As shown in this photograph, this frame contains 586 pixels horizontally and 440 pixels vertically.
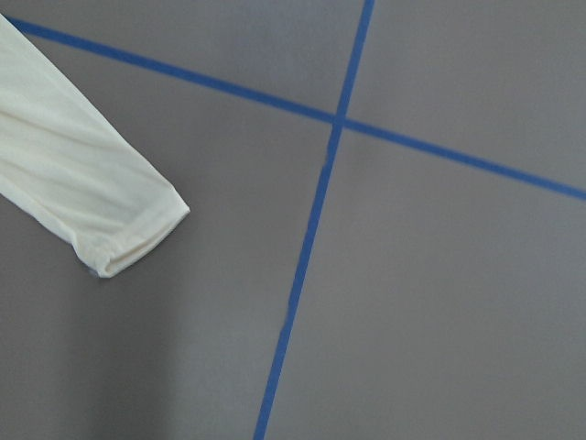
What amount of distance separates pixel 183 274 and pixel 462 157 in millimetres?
300

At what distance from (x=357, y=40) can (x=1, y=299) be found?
0.406 meters

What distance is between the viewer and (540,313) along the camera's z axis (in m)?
0.442

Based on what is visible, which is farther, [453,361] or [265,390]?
[453,361]

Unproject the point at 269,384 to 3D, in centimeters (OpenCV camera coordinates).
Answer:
(-2.3, 15.7, 40.2)

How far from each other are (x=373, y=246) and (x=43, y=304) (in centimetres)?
30.7

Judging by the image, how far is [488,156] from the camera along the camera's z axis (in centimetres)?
43.5

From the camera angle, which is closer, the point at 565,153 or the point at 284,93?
the point at 284,93

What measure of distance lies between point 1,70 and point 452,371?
20.07 inches

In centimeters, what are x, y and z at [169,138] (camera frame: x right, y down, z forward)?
(-11.5, -7.4, 39.2)

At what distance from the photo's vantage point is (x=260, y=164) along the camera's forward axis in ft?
1.322

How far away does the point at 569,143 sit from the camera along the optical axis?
1.469 feet

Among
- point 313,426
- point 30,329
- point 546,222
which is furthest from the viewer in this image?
point 546,222

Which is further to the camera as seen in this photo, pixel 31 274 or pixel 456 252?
pixel 456 252

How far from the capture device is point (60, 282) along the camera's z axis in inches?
14.87

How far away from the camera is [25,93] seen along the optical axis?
14.68 inches

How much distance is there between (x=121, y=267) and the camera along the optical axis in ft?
1.250

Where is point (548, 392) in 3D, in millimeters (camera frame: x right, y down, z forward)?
(267, 183, 442)

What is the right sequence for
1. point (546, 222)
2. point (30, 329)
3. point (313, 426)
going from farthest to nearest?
1. point (546, 222)
2. point (313, 426)
3. point (30, 329)

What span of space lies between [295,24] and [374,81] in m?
0.095

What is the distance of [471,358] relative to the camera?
43.1 cm

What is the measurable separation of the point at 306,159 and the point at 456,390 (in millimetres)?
277

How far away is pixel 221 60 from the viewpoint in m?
0.399
